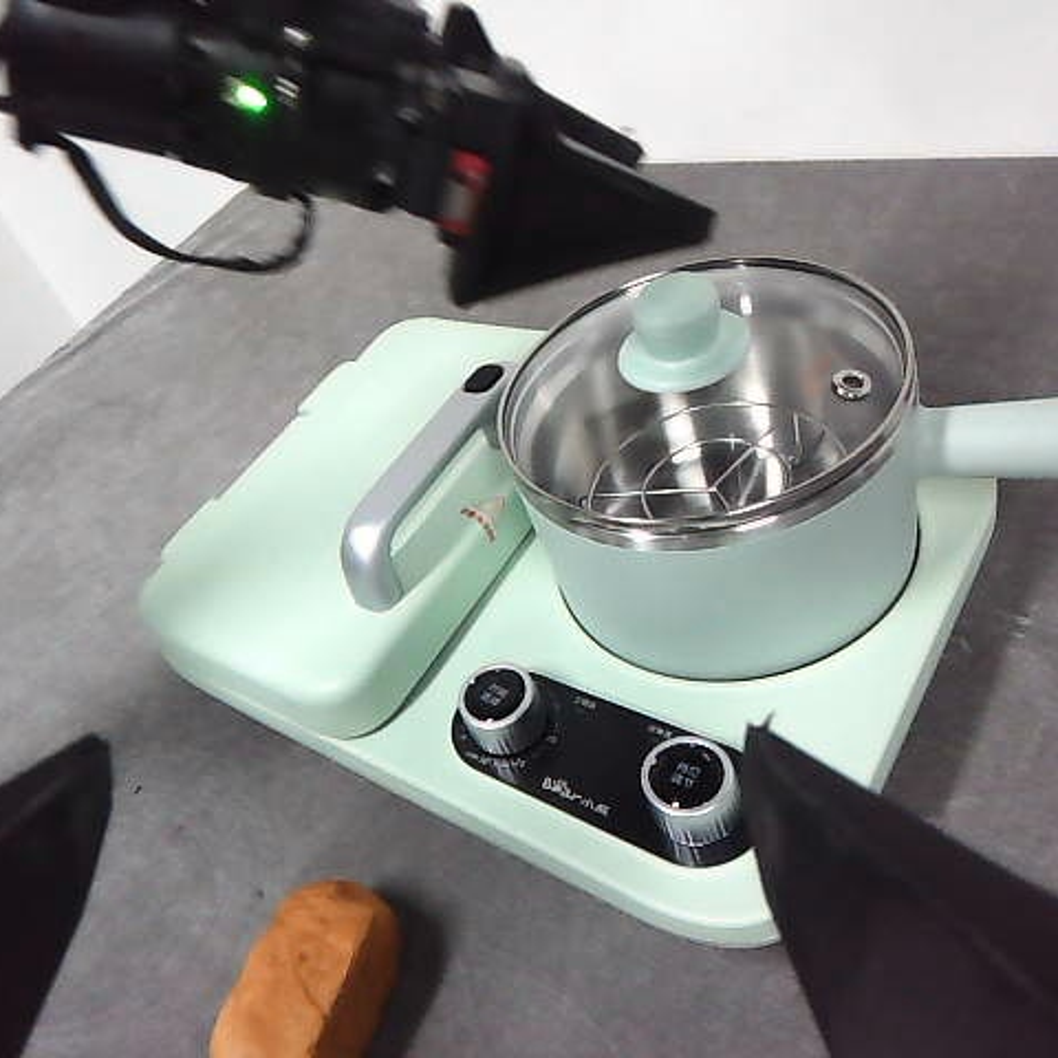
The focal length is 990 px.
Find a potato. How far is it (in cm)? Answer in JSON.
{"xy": [311, 973], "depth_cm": 38.3}
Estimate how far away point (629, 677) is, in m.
0.416
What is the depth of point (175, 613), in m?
0.496
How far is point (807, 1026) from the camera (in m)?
0.355
